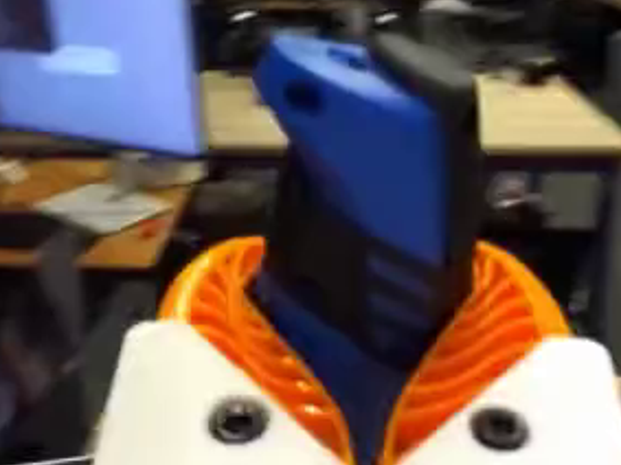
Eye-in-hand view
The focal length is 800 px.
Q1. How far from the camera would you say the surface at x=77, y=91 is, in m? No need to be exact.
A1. 1.65 m.

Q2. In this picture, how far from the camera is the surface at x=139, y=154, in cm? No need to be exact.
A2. 166 cm.

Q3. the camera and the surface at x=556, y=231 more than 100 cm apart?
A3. Yes.

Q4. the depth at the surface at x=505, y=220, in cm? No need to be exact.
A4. 260 cm.

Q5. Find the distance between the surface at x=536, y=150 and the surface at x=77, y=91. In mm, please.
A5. 1291 mm.

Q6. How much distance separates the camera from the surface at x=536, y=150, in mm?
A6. 2280 mm.

